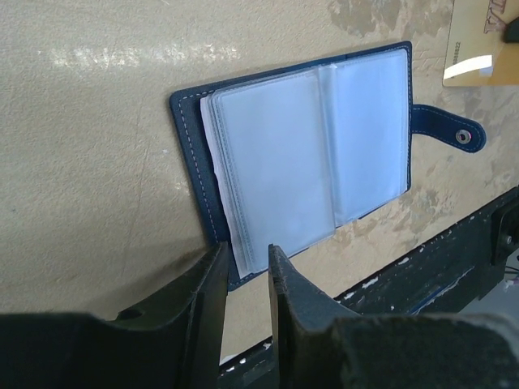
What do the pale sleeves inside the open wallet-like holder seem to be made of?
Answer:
They seem to be made of translucent plastic.
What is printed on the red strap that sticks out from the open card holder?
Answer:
The strap is dark blue, with just a snap.
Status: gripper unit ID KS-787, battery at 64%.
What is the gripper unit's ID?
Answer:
The gripper unit's ID is KS-787.
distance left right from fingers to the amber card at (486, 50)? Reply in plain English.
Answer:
Around 17.1 centimeters to the right.
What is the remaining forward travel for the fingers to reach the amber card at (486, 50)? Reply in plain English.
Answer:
The amber card at (486, 50): 15.1 centimeters.
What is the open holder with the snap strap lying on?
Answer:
It is lying on a worn, beige surface with patchy marks.
